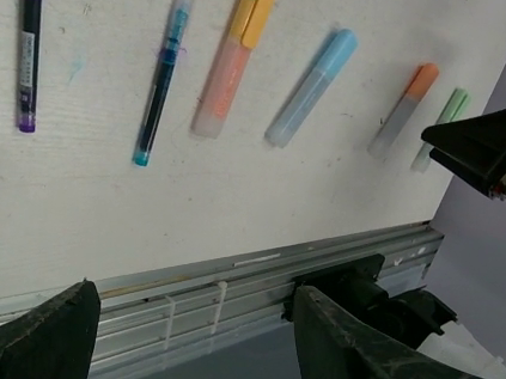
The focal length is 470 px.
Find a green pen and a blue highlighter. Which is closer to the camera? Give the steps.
Green pen: at (457, 103), depth ≈ 61.9 cm
Blue highlighter: at (343, 43), depth ≈ 41.5 cm
Depths: 41.5 < 61.9
Closer: blue highlighter
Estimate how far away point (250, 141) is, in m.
0.424
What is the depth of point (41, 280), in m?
0.357
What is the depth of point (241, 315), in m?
0.564
